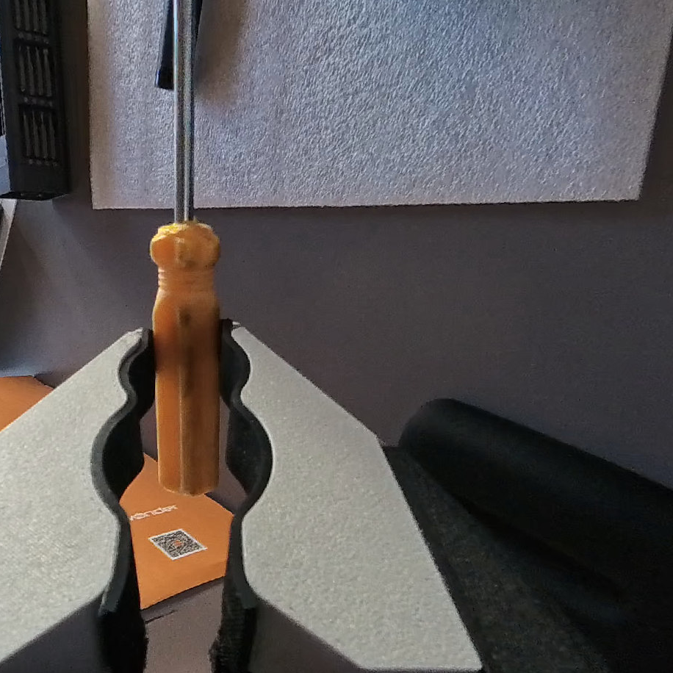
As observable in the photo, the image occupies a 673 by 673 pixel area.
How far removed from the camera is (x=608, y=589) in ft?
0.569

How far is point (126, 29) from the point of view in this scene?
0.307 m

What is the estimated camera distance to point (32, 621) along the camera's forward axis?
59 mm

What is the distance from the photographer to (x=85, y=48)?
0.340 m

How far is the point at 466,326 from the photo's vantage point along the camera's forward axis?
8.32 inches

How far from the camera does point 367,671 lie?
0.063m

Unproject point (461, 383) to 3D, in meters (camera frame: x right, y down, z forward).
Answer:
(0.038, 0.017, 0.214)

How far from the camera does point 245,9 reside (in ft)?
0.838

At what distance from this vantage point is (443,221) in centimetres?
21.3

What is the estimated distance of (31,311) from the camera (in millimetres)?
422
